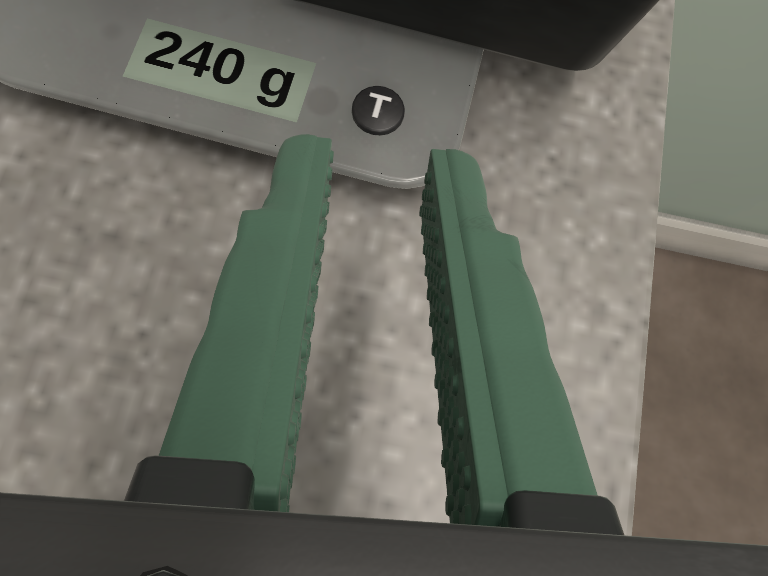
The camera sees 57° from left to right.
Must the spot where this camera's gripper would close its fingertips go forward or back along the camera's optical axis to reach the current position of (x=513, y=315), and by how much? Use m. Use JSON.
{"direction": "back", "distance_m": 0.057}

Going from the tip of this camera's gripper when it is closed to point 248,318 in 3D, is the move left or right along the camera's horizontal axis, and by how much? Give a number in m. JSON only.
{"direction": "left", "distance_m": 0.018}

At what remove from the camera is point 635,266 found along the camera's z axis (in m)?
0.252

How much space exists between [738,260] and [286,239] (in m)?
1.246

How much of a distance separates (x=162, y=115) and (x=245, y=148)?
0.095ft

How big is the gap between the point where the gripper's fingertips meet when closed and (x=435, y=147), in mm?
79

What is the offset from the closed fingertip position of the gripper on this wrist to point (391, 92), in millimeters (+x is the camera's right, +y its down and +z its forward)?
(4, -40, 75)

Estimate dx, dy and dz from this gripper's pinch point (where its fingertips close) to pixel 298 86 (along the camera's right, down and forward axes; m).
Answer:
(-0.028, -0.042, 0.076)

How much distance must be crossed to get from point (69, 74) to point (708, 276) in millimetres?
1174

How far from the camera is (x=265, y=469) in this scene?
0.080m

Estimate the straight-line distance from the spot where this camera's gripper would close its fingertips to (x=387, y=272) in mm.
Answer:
81

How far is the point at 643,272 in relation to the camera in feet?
0.827

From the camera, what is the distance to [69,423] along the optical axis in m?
0.221

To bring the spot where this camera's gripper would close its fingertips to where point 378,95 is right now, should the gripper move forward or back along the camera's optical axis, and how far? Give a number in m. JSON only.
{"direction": "forward", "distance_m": 0.074}

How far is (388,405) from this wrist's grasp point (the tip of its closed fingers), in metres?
0.091

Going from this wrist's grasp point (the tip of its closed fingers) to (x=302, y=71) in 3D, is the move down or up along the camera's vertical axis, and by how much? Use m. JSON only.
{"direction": "up", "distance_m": 0.048}

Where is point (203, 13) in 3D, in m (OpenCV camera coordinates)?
(-0.063, -0.095, 0.248)

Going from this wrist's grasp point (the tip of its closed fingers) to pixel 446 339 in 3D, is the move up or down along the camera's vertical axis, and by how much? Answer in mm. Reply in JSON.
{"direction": "down", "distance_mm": 34}

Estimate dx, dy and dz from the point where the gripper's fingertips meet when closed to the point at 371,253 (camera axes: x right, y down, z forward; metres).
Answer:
(-0.003, 0.014, 0.080)

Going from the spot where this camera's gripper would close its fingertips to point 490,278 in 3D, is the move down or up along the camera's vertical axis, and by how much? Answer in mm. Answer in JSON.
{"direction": "down", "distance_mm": 25}
